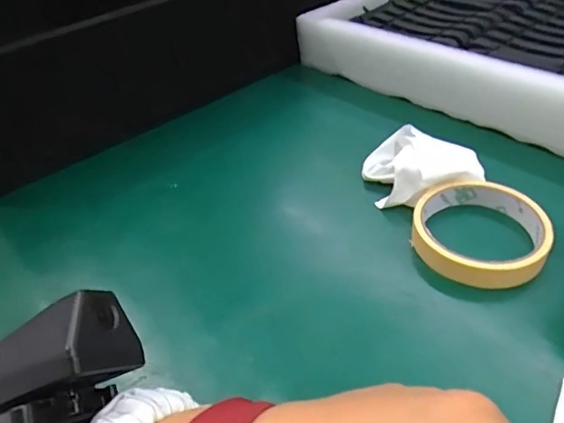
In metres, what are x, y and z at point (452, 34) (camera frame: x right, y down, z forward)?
(0.177, -0.184, 0.498)

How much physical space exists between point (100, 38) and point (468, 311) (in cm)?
40.0

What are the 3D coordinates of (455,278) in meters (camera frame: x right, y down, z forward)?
(0.113, 0.043, 0.312)

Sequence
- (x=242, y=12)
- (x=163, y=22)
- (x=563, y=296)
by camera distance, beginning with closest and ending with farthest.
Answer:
(x=563, y=296), (x=163, y=22), (x=242, y=12)

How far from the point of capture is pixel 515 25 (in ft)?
1.638

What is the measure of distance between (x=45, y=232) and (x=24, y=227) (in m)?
0.019

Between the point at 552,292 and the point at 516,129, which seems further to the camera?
the point at 516,129

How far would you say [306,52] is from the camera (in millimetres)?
570

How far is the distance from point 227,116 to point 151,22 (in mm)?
120

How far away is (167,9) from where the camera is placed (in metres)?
0.478

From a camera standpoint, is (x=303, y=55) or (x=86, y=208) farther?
(x=303, y=55)

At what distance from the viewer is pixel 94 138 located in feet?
2.098

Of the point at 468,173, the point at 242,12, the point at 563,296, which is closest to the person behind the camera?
the point at 563,296

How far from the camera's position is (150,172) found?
17.70 inches

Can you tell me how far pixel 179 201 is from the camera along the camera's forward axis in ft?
1.365

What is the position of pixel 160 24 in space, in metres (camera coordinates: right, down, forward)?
(-0.126, -0.195, 0.498)

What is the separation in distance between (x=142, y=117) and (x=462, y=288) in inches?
19.56

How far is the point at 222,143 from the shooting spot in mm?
473

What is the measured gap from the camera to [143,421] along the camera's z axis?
0.497ft

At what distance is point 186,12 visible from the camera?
0.501 meters

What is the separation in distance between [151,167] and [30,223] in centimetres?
12.5

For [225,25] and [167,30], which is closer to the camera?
[167,30]

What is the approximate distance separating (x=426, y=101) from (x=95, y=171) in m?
0.331
